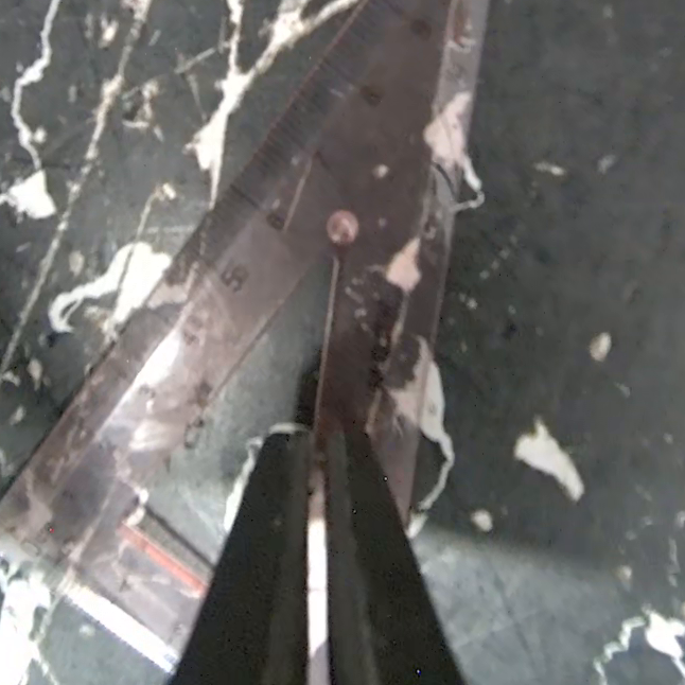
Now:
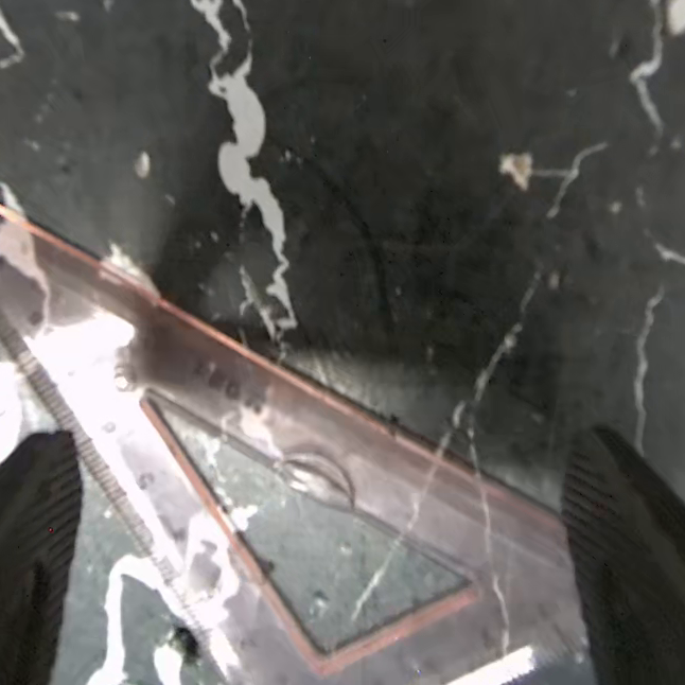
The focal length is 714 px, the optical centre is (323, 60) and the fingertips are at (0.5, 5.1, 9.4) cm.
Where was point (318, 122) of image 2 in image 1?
out of view
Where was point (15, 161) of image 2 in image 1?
[442, 316]
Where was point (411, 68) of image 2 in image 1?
out of view
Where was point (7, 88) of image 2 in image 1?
[454, 236]
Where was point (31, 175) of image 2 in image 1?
[458, 334]
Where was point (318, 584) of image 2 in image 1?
out of view
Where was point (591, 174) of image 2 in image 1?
out of view
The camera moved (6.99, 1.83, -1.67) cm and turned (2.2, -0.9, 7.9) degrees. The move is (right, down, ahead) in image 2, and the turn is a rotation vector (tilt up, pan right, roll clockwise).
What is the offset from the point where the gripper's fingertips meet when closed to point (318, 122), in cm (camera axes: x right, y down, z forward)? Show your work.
Same point in image 1: out of view, so can't triangulate
Depth by eye: about 10.3 cm
Right of the camera = (x - centre x) * depth / focal length = (318 - 323) * 10.3 / 714 = -0.1 cm
Down from the camera = (y - centre y) * depth / focal length = (122 - 60) * 10.3 / 714 = 0.9 cm
Offset = (right, down, depth) - fingertips = (-0.1, 0.9, 10.3) - (0.5, 5.1, 9.4) = (-0.6, -4.2, 0.9) cm
Between the fingers? no
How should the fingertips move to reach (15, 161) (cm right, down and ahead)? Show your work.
Same point in image 1: (442, 316)
Lens distortion: small
Without the rotation = (442, 316) rotated by (-2.2, 0.9, -7.9) degrees = (492, 328)
Parallax in x = 492 - 15 = 477 px
Pixels from centre = 492 - 323 = 169 px
Depth = (focal length * move right - pixels from centre * move ahead) / parallax = (714 * 6.99 - 169 * (-1.67)) / 477 = (4990.86 - (-282.23)) / 477 = 5273.09 / 477 = 11.1 cm
Right of the camera = (x - centre x) * depth / focal length = (15 - 323) * 11.1 / 714 = -4.8 cm
Down from the camera = (y - centre y) * depth / focal length = (161 - 60) * 11.1 / 714 = 1.6 cm
Offset = (right, down, depth) - fingertips = (-4.8, 1.6, 11.1) - (0.5, 5.1, 9.4) = (-5.3, -3.5, 1.7) cm
Between the fingers? no
